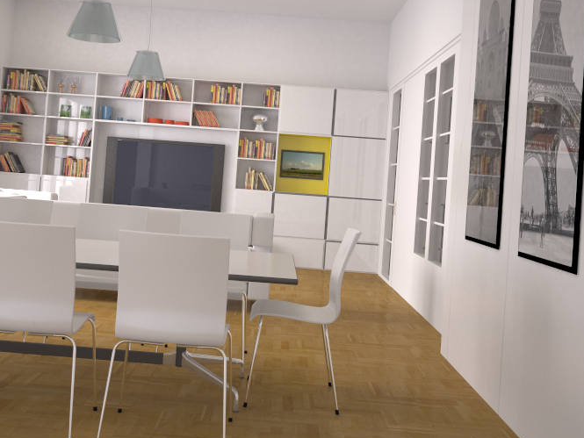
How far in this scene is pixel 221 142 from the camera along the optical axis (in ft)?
35.6

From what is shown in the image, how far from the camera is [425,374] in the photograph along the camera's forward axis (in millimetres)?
5156

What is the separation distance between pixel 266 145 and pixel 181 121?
1.22m

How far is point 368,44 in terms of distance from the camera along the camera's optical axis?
10914 millimetres

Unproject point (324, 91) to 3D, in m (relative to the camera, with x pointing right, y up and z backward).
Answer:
(0.44, 1.74, -10.55)

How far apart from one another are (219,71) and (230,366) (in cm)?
767

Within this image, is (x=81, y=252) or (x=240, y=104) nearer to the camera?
(x=81, y=252)

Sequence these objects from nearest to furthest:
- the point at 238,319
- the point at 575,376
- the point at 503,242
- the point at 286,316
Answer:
the point at 575,376 → the point at 286,316 → the point at 503,242 → the point at 238,319

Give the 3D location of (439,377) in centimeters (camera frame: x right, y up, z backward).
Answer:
(93, -100, -509)

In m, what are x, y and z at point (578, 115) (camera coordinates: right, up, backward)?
(1.22, 0.44, -3.36)

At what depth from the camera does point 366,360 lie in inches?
213

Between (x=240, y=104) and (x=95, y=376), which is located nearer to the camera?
(x=95, y=376)

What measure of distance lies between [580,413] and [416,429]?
935 millimetres

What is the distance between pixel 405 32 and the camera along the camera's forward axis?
9.54 metres

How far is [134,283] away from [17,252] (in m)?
0.52

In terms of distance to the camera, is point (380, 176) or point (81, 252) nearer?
point (81, 252)

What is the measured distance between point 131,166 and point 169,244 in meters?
7.77

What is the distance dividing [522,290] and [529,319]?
0.63ft

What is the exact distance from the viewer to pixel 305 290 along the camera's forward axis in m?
8.60

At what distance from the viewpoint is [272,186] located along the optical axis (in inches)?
429

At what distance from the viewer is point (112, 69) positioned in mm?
10863

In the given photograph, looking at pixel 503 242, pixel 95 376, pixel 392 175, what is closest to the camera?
pixel 95 376

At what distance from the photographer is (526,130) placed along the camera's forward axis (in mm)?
4050
